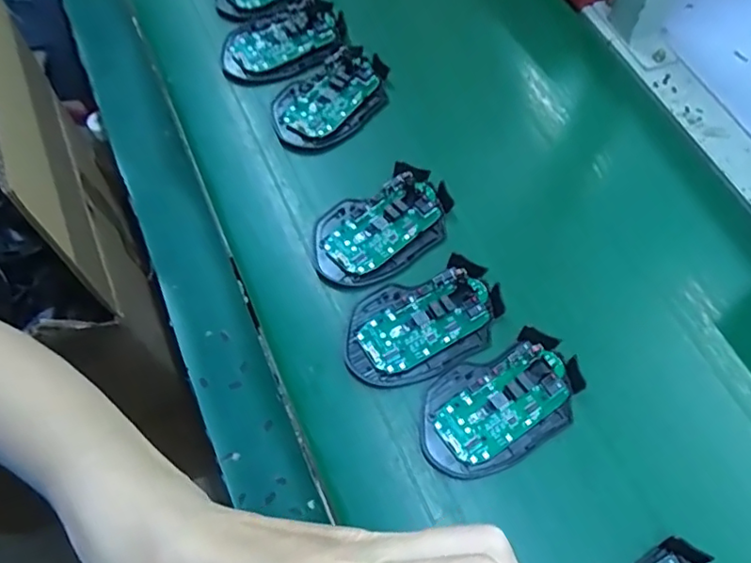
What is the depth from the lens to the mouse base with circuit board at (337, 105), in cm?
48.3
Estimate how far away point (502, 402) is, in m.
0.367
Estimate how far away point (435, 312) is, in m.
0.387
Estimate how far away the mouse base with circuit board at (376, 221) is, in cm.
42.7
